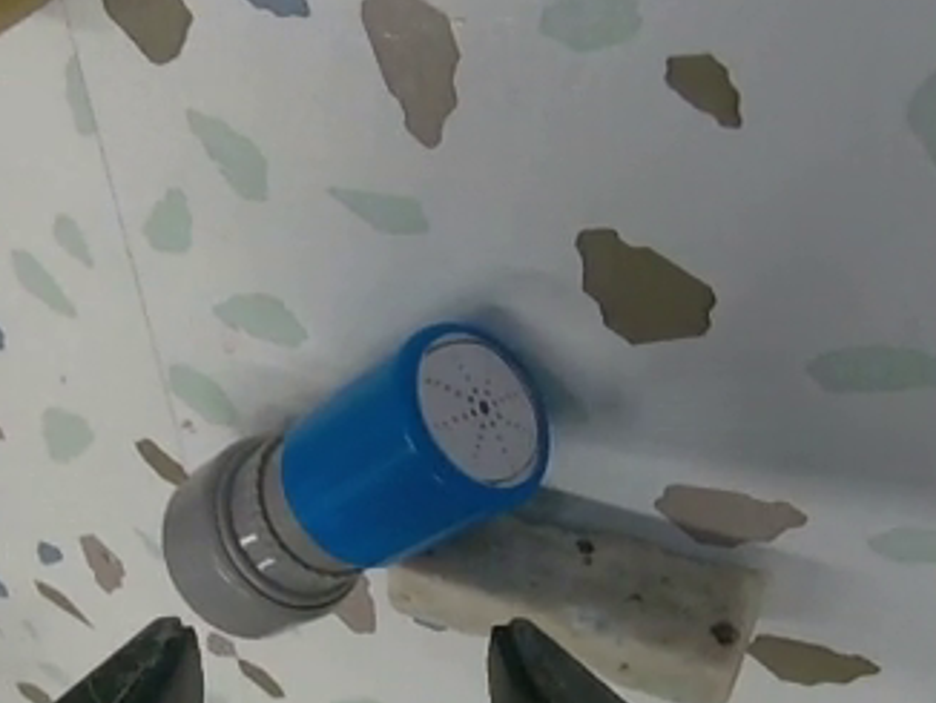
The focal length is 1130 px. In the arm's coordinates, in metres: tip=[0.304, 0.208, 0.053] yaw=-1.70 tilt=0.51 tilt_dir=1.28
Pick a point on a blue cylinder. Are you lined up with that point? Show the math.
Blue cylinder: pixel (429, 446)
Going straight down, the gripper lands at: (400, 545)
Offset right in the image ≈ 0.003 m
Offset up in the image ≈ 0.019 m
Image right, in the arm's axes = (cos(yaw), sin(yaw)) = (cos(-1.70), sin(-1.70)) = (-0.129, -0.992)
Image up, in the arm's axes = (-sin(yaw), cos(yaw)) = (0.992, -0.129)
Move = offset right · image right + offset up · image up = 0.003 · (-0.129, -0.992) + 0.019 · (0.992, -0.129) = (0.018, -0.005) m
New position = tip + move = (0.304, 0.208) + (0.018, -0.005) = (0.322, 0.203) m
Distance to move = √(0.018² + (-0.005)²) = 0.019 m
Lined up (within 0.02 m)? 0.019 < 0.02, so yes
